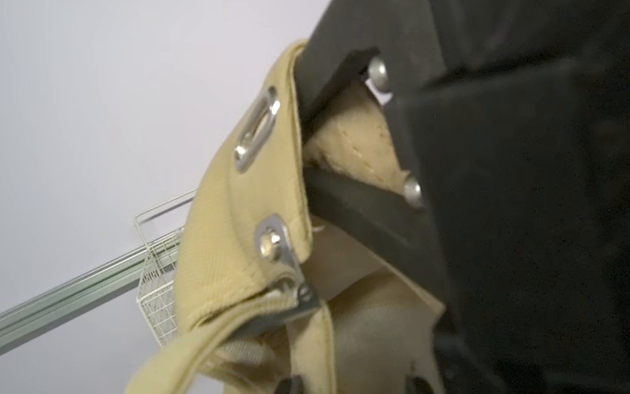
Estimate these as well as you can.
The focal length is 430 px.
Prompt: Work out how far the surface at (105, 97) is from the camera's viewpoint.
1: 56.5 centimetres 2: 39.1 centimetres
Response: 1

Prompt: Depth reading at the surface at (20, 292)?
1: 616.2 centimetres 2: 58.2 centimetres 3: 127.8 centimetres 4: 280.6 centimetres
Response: 2

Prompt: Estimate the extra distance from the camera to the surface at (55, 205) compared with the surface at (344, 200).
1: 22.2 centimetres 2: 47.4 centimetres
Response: 2

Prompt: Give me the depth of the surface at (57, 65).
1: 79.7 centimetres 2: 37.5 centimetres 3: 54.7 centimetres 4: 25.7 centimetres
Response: 3

